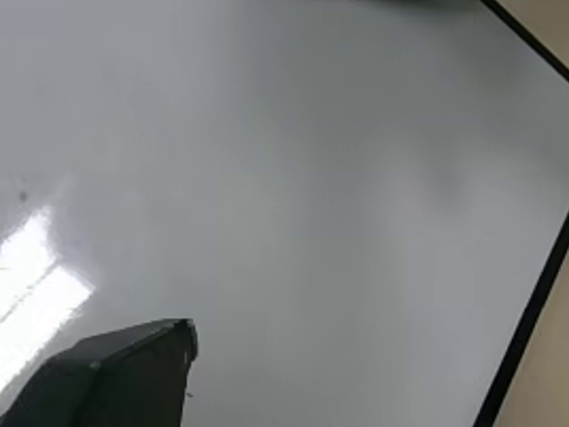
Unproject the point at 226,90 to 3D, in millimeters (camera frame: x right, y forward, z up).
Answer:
(-13, 209, 30)

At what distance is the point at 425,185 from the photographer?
0.725 ft

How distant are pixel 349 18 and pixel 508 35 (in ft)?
0.175

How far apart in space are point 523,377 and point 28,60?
0.133m

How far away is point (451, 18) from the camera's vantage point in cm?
24.4

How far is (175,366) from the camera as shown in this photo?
9.9 cm

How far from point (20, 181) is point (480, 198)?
0.116 metres

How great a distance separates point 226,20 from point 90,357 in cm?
14.9

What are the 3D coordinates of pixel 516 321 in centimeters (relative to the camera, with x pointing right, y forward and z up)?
(6.2, 21.6, -2.9)

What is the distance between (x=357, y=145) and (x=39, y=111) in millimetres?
76

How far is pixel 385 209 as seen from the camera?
21.3 centimetres

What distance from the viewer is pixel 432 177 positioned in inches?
8.76

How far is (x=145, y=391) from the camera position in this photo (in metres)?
0.087

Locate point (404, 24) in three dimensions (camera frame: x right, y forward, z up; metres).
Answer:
(0.034, 0.237, 0.053)

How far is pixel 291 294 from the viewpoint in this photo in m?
0.195

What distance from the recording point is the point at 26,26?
0.639ft

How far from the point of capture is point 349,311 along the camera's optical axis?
0.653ft

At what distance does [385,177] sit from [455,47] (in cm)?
5.1
